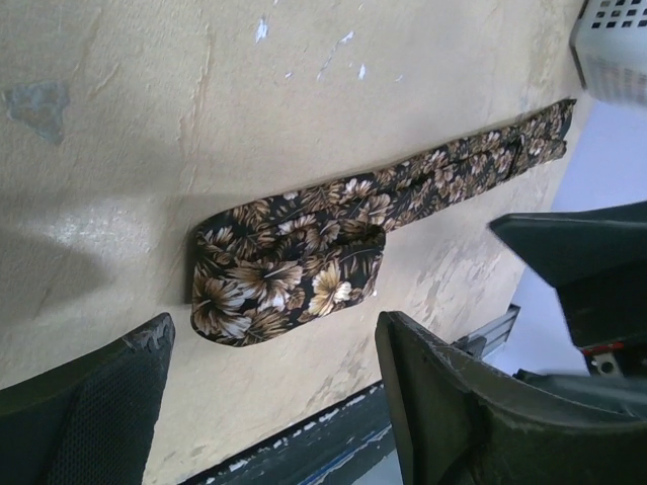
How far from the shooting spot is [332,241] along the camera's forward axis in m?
0.22

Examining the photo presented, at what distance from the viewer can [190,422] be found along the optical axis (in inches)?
8.53

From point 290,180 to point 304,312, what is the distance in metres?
0.06

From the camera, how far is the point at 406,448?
0.12 metres

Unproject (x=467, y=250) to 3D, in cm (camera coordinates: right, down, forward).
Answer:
(15.1, 0.9, 46.6)

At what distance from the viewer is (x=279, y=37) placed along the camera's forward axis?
0.17 metres

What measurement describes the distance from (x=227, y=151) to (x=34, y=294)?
8.4 cm

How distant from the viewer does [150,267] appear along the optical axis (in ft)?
0.54

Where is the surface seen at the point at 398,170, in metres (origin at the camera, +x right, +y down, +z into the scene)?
(0.046, -0.044, 0.273)

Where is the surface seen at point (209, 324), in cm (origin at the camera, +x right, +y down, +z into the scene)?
(-4.4, 3.2, 16.6)

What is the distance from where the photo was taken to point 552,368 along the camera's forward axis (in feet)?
2.56

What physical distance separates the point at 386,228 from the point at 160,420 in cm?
16.6

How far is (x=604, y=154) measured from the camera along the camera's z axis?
72.2cm

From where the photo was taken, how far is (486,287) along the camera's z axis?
23.40 inches

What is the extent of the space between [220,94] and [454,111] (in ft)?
0.69

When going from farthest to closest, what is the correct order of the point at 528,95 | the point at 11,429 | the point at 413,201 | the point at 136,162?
the point at 528,95
the point at 413,201
the point at 136,162
the point at 11,429

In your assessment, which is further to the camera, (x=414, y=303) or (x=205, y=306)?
(x=414, y=303)

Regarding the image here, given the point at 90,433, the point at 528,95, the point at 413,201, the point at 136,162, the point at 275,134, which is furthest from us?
the point at 528,95

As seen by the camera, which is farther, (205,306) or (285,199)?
(285,199)

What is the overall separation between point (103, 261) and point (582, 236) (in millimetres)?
215

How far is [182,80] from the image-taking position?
147 millimetres

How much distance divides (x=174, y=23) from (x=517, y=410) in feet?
0.47

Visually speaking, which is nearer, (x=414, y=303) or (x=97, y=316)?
(x=97, y=316)
